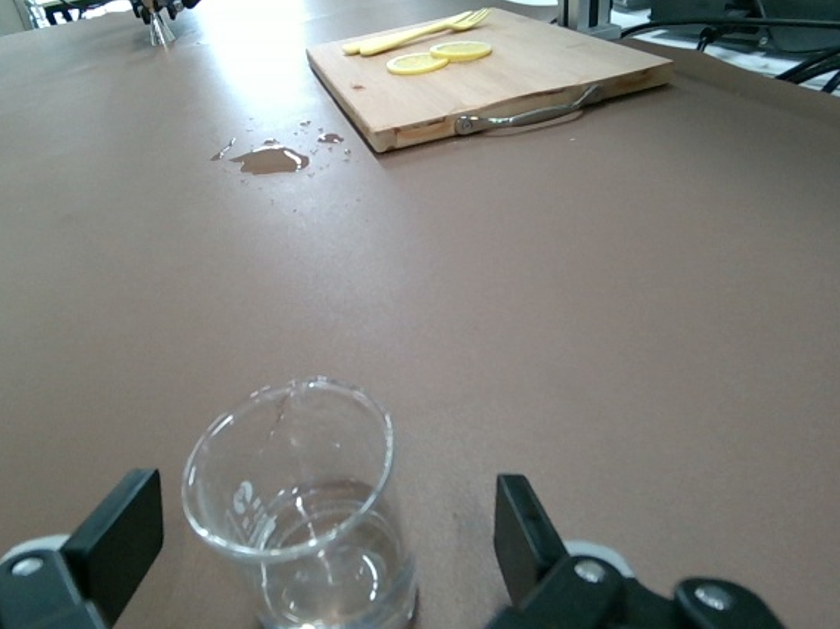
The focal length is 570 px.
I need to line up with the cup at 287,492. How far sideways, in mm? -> left: 17mm
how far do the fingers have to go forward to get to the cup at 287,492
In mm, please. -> 23mm
